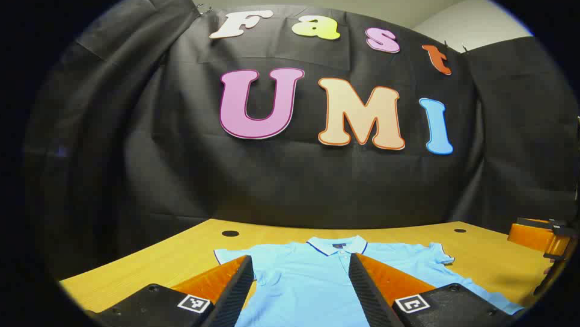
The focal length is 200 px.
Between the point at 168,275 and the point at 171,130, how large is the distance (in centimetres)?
59.1

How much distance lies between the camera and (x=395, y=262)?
0.325 m

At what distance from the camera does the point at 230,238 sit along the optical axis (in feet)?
1.600

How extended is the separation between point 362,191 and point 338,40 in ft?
2.412

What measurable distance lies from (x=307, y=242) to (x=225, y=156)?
41.1cm

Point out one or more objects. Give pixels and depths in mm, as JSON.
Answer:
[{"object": "black cloth wall", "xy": [280, 183], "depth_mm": 628}, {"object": "wooden table", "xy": [172, 256], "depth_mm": 331}]

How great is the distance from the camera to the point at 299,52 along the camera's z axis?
66.0 cm

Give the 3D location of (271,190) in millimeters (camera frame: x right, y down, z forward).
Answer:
(-60, 101, 628)

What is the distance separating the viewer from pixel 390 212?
61.2cm

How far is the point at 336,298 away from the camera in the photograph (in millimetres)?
219

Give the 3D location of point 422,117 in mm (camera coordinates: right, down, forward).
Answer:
(530, -223, 623)

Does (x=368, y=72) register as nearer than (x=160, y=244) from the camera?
No

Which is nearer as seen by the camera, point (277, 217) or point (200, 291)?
point (200, 291)

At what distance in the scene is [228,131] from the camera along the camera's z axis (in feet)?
2.077

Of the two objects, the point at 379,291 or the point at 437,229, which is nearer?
the point at 379,291

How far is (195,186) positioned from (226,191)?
0.418ft

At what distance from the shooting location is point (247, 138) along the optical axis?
635 mm

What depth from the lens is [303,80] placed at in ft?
2.127
